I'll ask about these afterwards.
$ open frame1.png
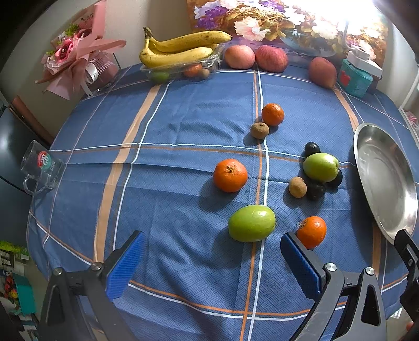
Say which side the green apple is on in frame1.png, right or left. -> right
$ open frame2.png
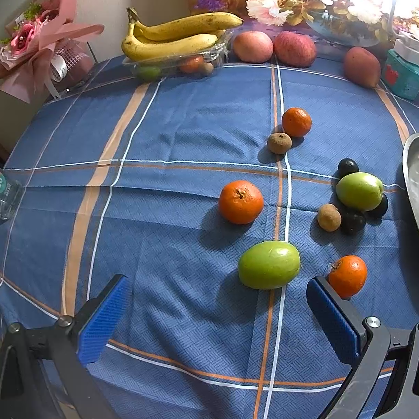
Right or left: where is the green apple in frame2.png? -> right
